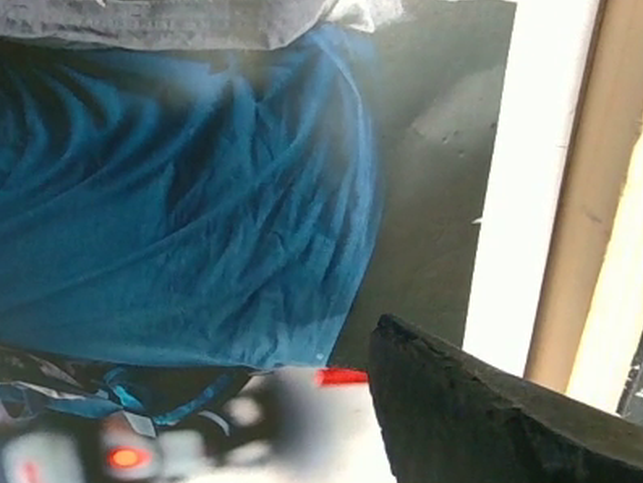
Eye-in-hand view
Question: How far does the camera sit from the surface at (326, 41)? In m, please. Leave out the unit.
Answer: 0.131

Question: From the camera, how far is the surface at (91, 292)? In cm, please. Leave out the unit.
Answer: 14.3

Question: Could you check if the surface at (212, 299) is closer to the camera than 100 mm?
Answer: No

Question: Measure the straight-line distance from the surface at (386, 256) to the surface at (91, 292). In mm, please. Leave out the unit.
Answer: 65

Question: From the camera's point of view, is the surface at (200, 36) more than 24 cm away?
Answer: No

